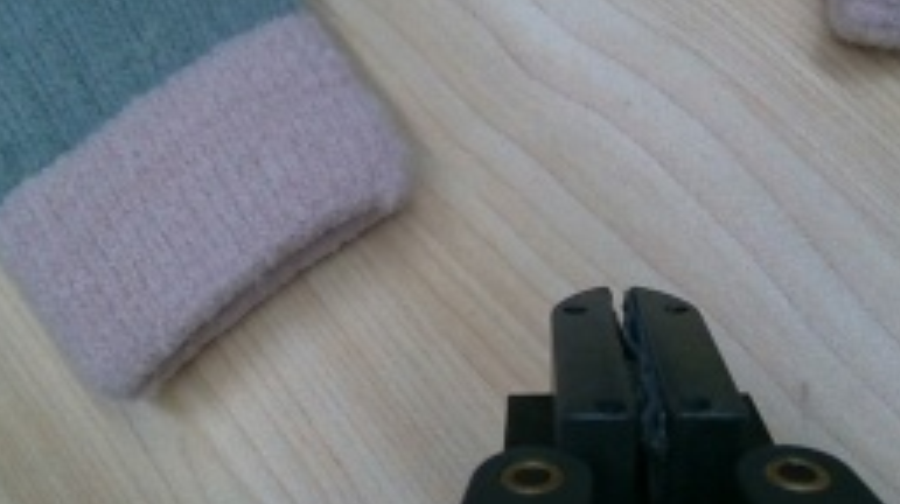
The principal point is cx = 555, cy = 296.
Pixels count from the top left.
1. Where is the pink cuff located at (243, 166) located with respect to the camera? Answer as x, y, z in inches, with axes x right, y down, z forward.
(-2.6, -1.1, 6.2)
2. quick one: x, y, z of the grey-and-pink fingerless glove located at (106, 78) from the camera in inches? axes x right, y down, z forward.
(-3.9, -1.9, 6.7)
